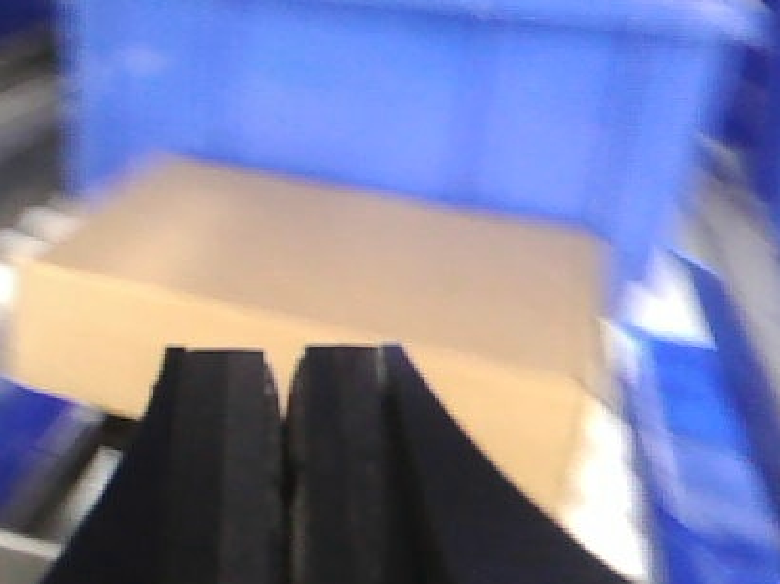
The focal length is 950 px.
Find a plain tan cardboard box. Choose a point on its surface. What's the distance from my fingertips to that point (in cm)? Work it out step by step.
Where the fingertips would meet: pixel (273, 388), depth ≈ 12.0 cm
Plain tan cardboard box: pixel (204, 255), depth ≈ 38.3 cm
Ahead = object depth - fingertip depth = 38.3 - 12.0 = 26.3 cm
Right of the fingertips ≈ -2.8 cm
Down from the fingertips ≈ 1.2 cm
Distance = √(ahead² + right² + down²) = √(26.3² + (-2.8)² + 1.2²) = 26.5 cm
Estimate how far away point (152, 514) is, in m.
0.082
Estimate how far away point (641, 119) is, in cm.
44.1
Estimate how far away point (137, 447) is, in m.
0.092
